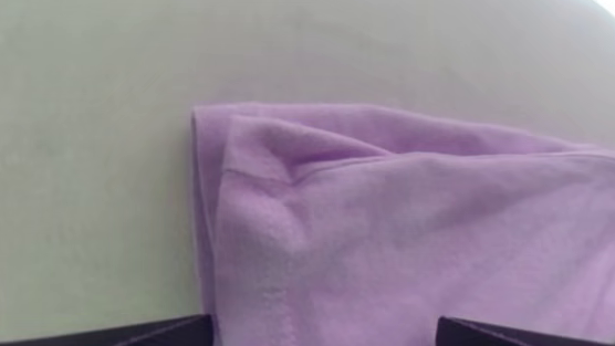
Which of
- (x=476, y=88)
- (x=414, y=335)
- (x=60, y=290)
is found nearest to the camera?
(x=60, y=290)

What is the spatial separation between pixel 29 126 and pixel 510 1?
27.1cm

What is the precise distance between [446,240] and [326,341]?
0.196 feet

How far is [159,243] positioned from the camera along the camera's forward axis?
119mm

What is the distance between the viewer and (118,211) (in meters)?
0.117

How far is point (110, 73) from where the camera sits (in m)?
0.127

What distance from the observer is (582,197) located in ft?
0.562

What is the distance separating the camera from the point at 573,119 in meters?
0.201

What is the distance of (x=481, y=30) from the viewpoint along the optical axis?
190 mm

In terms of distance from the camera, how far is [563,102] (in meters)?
0.202

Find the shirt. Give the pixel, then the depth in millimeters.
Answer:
(372, 245), 126 millimeters

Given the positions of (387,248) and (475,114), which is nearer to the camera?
(387,248)

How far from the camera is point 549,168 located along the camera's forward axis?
163 mm

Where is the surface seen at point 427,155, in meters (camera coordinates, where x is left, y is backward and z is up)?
(-0.044, -0.137, 0.007)

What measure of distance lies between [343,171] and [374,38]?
0.248 feet

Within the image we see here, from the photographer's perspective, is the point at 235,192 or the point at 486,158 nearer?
the point at 235,192

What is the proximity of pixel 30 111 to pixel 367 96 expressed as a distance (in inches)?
5.30

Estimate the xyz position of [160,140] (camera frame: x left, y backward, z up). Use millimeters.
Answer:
(51, -127, 12)
